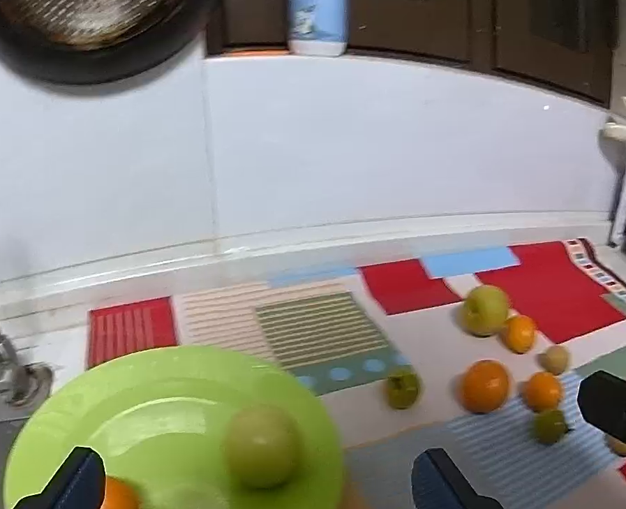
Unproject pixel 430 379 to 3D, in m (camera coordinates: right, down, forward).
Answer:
(0.102, 0.102, 0.344)

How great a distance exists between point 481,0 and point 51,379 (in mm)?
718

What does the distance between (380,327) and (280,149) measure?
205mm

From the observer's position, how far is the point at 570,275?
1.783 feet

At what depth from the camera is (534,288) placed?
1.640 feet

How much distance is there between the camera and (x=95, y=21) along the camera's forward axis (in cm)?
28.2

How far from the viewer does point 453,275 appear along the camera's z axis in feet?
1.69

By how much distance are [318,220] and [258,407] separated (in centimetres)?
27.8

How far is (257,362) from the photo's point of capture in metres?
0.32

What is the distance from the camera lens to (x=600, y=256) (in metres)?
0.64

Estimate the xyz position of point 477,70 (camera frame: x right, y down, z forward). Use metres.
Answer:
(0.243, -0.277, 0.558)

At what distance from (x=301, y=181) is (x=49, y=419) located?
13.21 inches

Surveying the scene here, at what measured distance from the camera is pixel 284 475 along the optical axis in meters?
0.22

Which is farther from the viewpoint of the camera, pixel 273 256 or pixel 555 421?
pixel 273 256

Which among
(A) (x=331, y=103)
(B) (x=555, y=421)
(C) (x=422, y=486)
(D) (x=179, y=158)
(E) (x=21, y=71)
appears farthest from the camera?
(A) (x=331, y=103)

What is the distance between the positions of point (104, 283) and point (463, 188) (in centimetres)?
45.0

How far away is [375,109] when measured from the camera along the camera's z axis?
45.5 cm

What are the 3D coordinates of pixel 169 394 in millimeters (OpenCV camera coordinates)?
(-109, 105, 301)

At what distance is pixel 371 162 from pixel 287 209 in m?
0.11

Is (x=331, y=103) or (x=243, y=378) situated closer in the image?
(x=243, y=378)

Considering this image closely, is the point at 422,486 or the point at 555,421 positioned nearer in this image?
the point at 422,486

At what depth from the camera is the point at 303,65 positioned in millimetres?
407

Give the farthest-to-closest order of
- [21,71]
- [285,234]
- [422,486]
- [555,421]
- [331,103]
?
[285,234] → [331,103] → [21,71] → [555,421] → [422,486]
